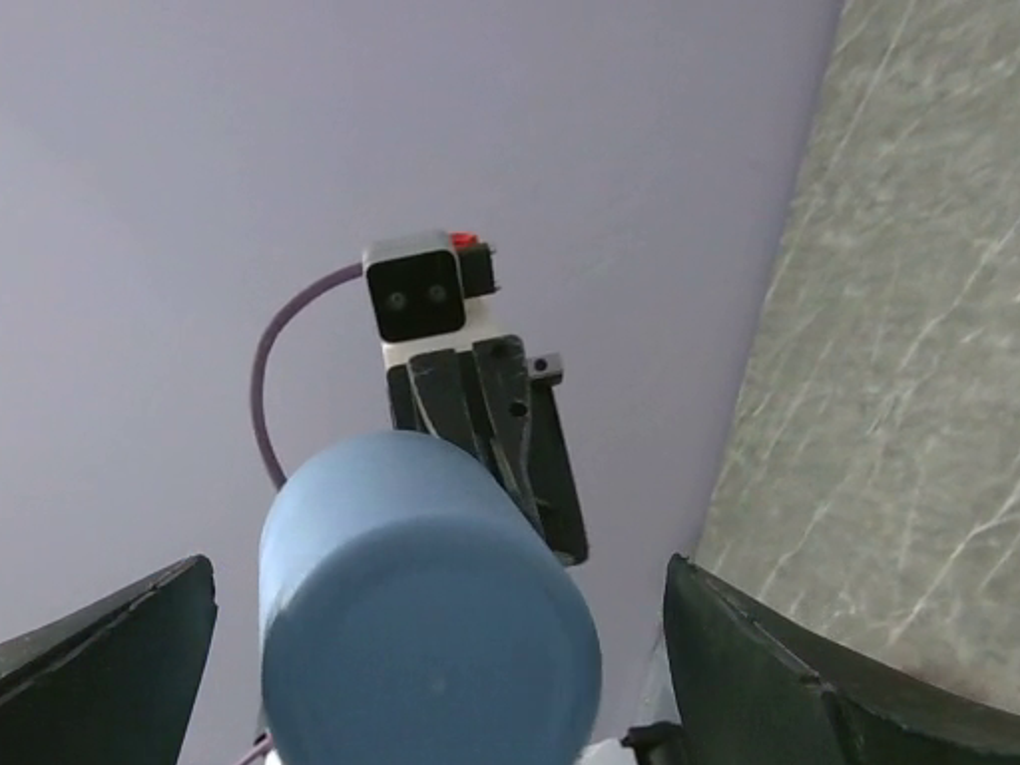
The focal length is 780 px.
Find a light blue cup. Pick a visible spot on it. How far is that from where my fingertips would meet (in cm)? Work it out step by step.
Where the fingertips would meet: pixel (435, 571), depth ≈ 14.9 cm
Light blue cup: pixel (433, 666), depth ≈ 13.4 cm
Ahead = object depth - fingertip depth = 13.4 - 14.9 = -1.5 cm
Right of the fingertips ≈ 0.0 cm
Down from the fingertips ≈ 1.4 cm
Total distance = √(ahead² + right² + down²) = √((-1.5)² + 0.0² + 1.4²) = 2.1 cm
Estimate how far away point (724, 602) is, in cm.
11.5
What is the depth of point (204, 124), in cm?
70.2
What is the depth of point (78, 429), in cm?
76.1
